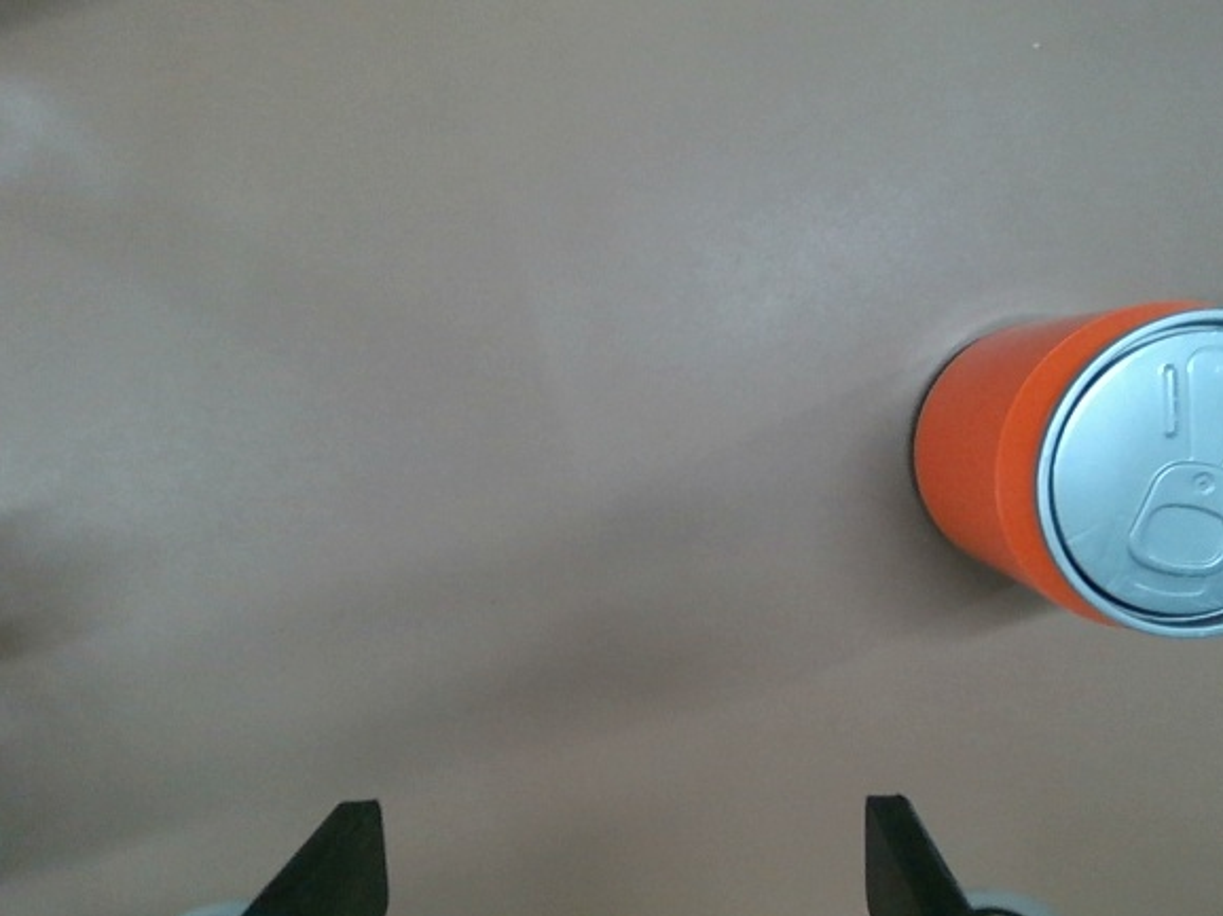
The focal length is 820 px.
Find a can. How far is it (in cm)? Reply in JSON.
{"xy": [1143, 460], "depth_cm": 40.8}
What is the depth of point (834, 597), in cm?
62.6
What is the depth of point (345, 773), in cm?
65.6
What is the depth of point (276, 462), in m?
0.618
